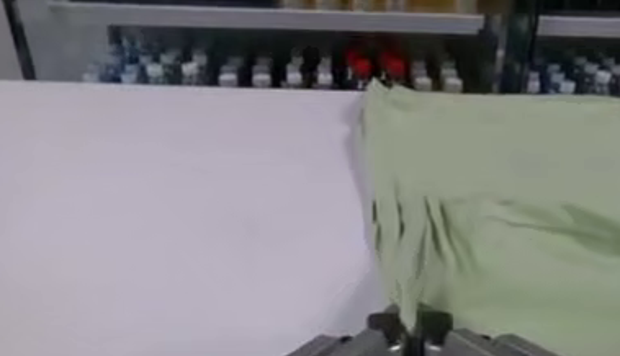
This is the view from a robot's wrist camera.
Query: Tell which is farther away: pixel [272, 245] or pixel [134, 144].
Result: Pixel [134, 144]
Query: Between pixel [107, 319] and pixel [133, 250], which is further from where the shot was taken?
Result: Pixel [133, 250]
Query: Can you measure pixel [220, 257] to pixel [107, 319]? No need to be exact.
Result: Approximately 6 cm
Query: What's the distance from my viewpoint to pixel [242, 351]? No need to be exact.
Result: Approximately 23 cm
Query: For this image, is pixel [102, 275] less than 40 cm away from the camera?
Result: Yes
